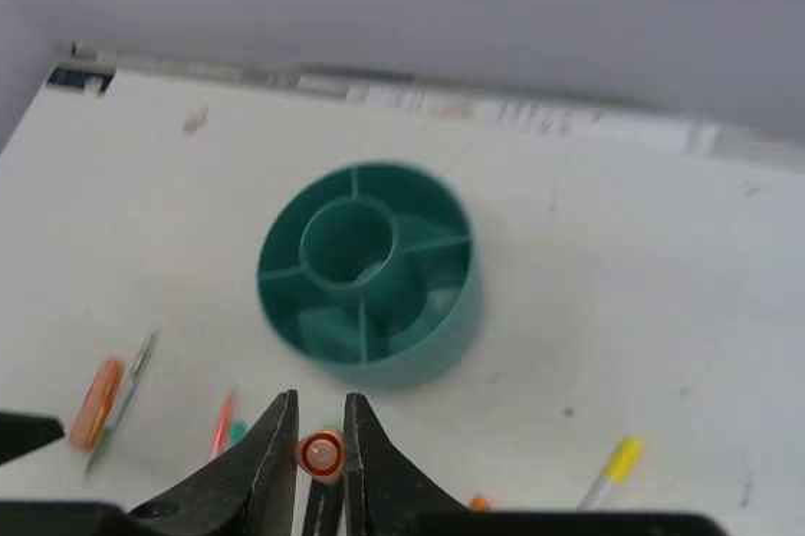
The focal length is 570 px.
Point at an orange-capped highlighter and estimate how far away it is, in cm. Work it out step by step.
Position in the image: (105, 387)
Endpoints: (77, 448), (118, 360)
Apparent span = √((118 - 77)² + (448 - 360)²) = 97 px
Actual span ≈ 8.6 cm
Distance = focal length × actual span / apparent span = 570 × 8.6 / 97 = 50.5 cm
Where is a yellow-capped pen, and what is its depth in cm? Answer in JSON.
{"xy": [623, 460], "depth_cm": 36.2}
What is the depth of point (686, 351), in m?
0.377
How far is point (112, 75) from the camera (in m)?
0.670
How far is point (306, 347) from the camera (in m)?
0.422
